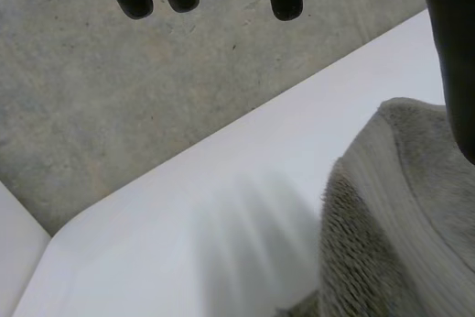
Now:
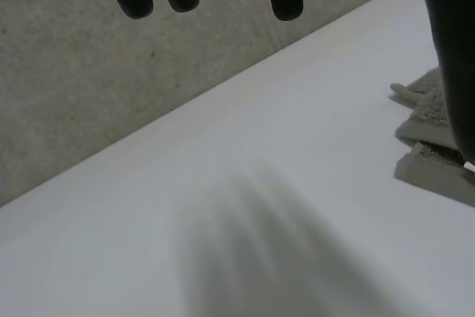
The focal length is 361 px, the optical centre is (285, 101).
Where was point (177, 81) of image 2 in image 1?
[259, 76]
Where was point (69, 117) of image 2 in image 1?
[148, 116]
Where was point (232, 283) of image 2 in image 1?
out of view
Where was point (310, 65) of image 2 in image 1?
[415, 56]
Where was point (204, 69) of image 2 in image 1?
[288, 63]
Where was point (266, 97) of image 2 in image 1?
[370, 92]
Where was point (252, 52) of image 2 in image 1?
[338, 44]
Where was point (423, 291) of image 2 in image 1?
out of view
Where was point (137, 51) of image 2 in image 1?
[219, 44]
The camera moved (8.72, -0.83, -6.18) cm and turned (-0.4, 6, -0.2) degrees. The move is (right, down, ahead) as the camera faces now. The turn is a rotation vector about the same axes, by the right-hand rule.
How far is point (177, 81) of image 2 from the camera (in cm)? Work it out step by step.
Same point in image 1: (259, 76)
Lens distortion: small
With the camera's turn undone = (259, 76) rotated by (0.4, -6, 0.2) degrees = (221, 73)
Parallax in x = 221 − 177 = 44 px
Pixels from centre = 221 − 285 = -64 px
Depth = (focal length × move right − pixels from centre × move ahead) ÷ parallax = (361 × 8.72 − (-64) × (-6.18)) ÷ 44 = (3147.92 − 395.52) ÷ 44 = 2752.4 ÷ 44 = 62.6 cm
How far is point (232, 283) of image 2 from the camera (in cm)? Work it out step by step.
Same point in image 1: out of view, so can't triangulate
Depth ≈ 27.2 cm
